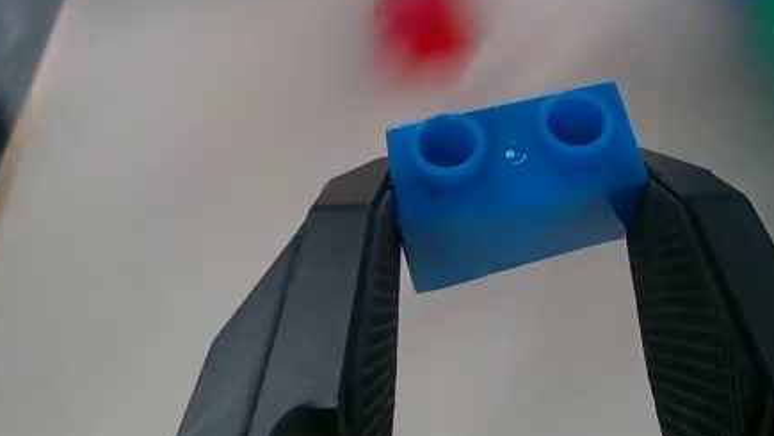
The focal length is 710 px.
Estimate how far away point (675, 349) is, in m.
0.08
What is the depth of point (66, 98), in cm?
21.6
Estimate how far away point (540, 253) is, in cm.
10.1
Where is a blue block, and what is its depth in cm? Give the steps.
Pixel: (509, 185)
Edge pixels: (397, 212), (639, 152)
Size in the image = √((639 - 397)² + (212 - 152)²) = 249 px
Physical size ≈ 3.2 cm
Distance from the camera = focal length × physical size / size in the image = 710 × 3.2 / 249 = 9.1 cm
